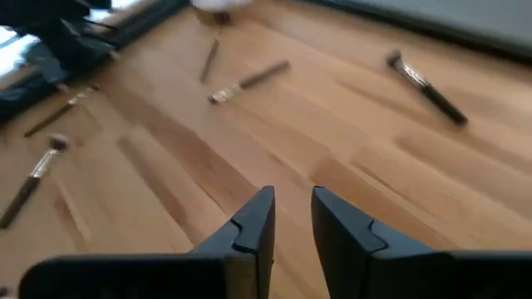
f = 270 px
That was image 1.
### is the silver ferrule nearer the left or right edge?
Left

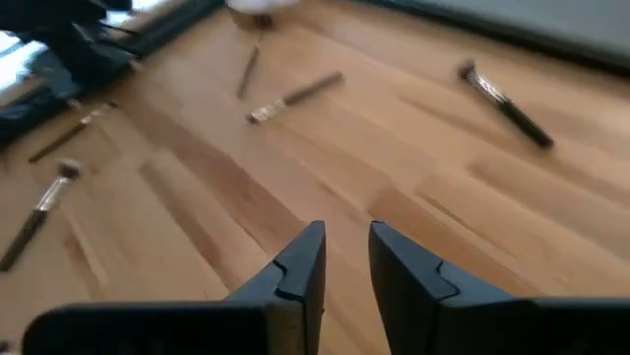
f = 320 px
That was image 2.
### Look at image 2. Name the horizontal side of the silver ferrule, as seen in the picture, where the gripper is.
Right

